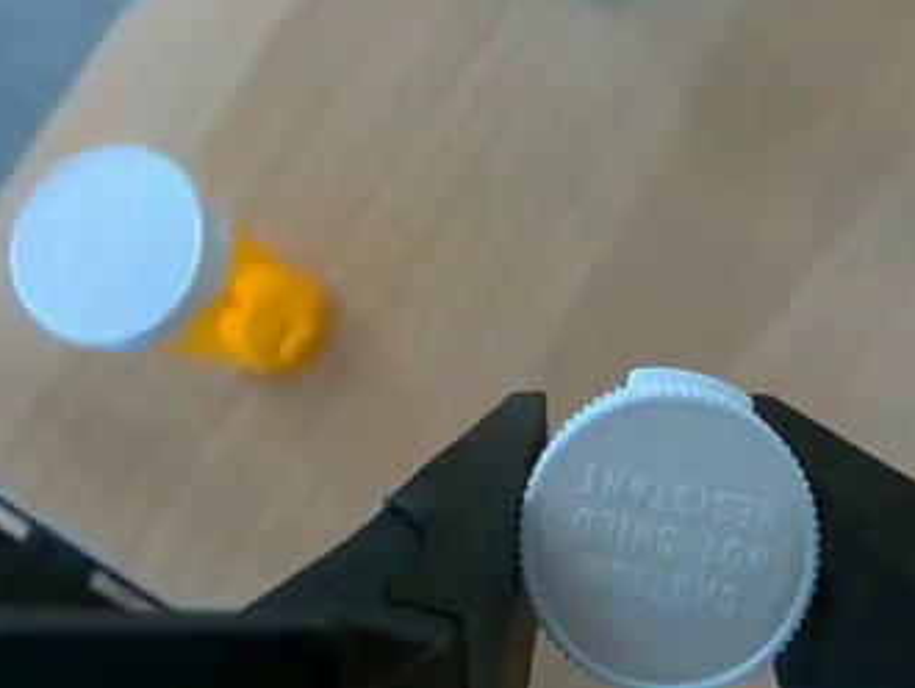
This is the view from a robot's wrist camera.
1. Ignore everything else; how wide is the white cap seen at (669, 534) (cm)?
2.6
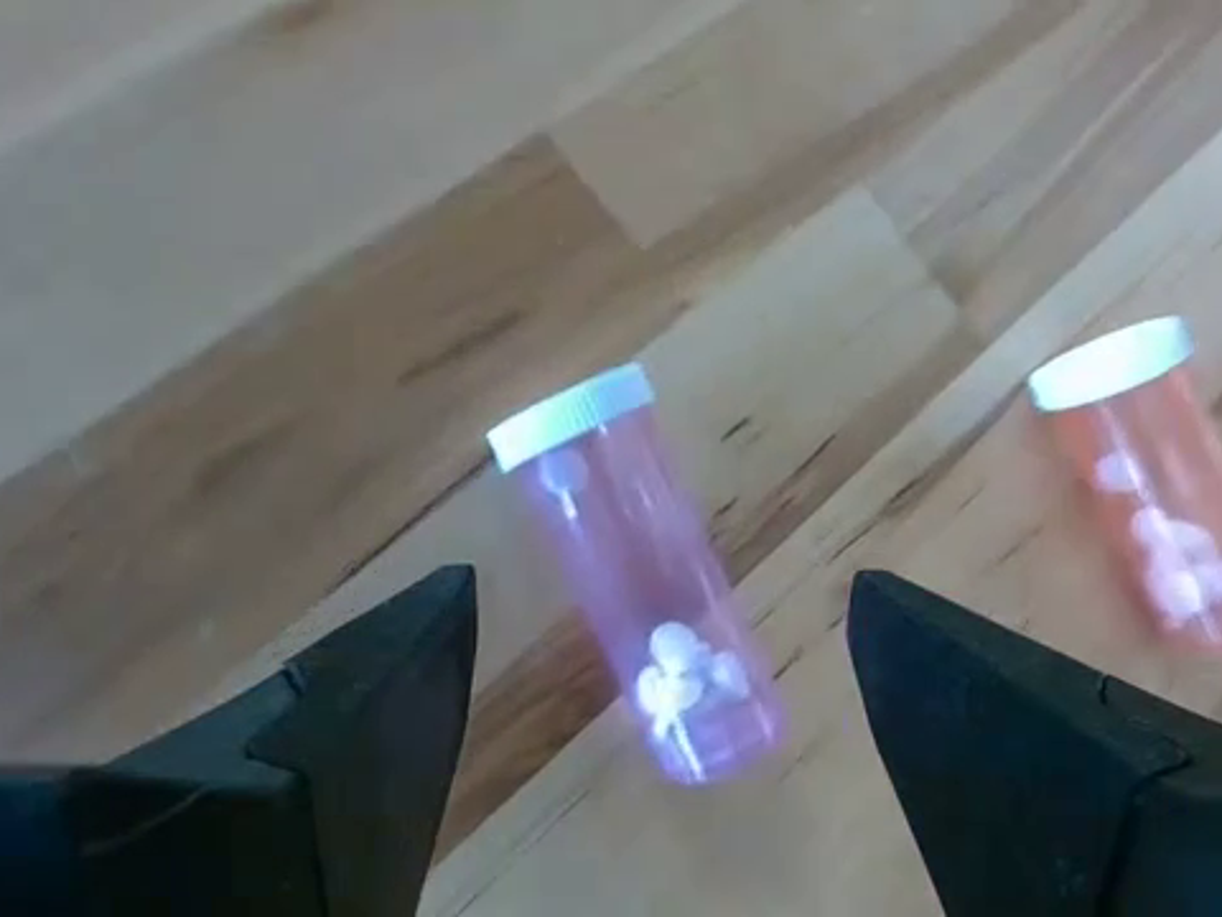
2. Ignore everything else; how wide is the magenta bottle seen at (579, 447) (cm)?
2.5
